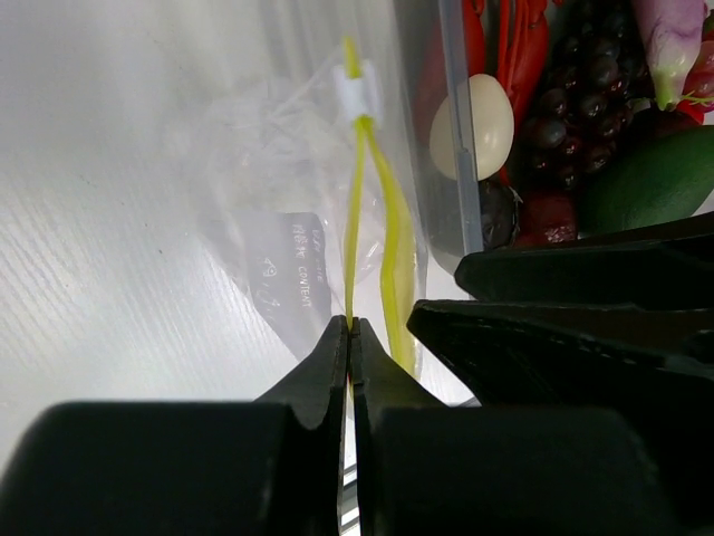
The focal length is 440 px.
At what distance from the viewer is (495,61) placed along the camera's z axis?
0.273 m

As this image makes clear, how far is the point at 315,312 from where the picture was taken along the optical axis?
0.290 metres

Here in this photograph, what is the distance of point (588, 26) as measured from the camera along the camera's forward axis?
0.944 ft

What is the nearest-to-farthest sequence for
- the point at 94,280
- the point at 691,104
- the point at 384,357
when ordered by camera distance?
the point at 384,357 → the point at 94,280 → the point at 691,104

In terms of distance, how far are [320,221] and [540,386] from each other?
189mm

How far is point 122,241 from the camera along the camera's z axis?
229 mm

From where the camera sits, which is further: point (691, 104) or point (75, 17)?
point (691, 104)

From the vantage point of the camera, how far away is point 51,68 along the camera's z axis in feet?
0.648

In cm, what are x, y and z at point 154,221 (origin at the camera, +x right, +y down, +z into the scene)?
(-11.0, -2.7, 23.4)

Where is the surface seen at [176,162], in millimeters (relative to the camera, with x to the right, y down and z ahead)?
(-97, -58, 230)

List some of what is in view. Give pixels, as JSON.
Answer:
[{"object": "zipper", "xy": [354, 223]}, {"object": "white egg", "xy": [474, 124]}, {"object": "white slider", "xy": [358, 92]}]

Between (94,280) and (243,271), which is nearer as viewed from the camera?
(94,280)

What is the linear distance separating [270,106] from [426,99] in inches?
3.72

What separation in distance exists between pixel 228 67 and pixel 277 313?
145mm

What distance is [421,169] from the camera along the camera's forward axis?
292mm

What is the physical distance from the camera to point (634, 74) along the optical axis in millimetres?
280

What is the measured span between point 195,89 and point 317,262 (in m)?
0.120

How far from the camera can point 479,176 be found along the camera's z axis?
25.8 centimetres
